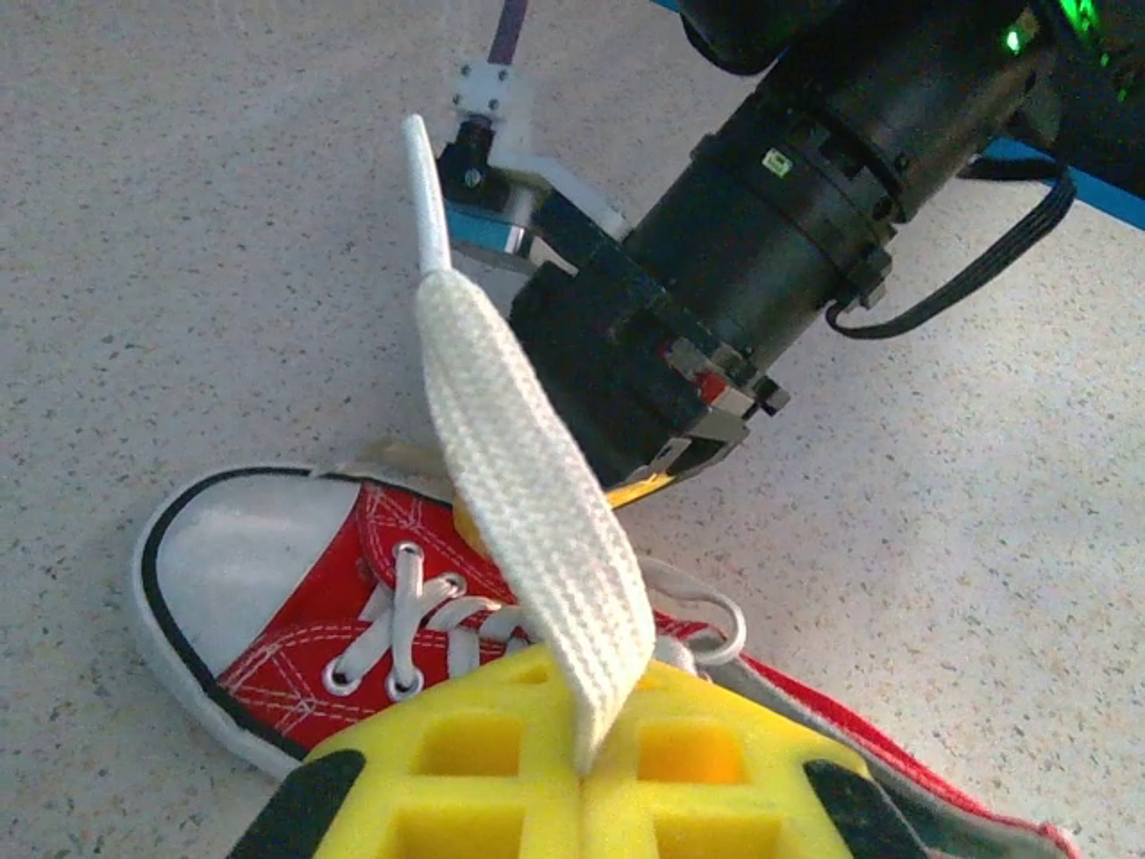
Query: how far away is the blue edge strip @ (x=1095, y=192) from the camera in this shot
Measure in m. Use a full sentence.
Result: The distance from the camera to the blue edge strip @ (x=1095, y=192) is 0.551 metres.
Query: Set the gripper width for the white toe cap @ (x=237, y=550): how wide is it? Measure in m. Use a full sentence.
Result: The width across the white toe cap @ (x=237, y=550) works out to 0.052 metres.
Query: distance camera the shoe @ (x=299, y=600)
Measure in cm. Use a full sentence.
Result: The depth of the shoe @ (x=299, y=600) is 18.8 centimetres.
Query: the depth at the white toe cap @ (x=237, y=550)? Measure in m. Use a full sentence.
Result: From the viewpoint of this photo, the white toe cap @ (x=237, y=550) is 0.191 metres away.
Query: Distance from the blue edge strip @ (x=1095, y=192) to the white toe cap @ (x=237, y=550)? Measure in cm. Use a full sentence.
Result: From the white toe cap @ (x=237, y=550) to the blue edge strip @ (x=1095, y=192) it is 66.3 centimetres.
